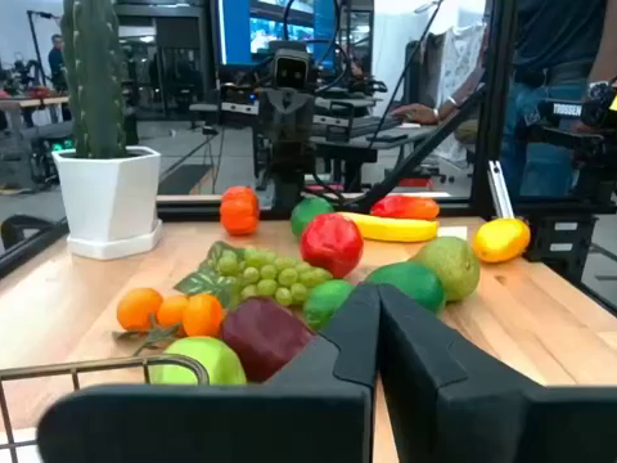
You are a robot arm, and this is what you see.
- The vegetable near column 330, row 237 on the left side of the tool?
- Yes.
- Robot, how far forward along the tool axis is the vegetable near column 330, row 237 from your fingertips? Roughly is fine.
- Looks like 377 mm.
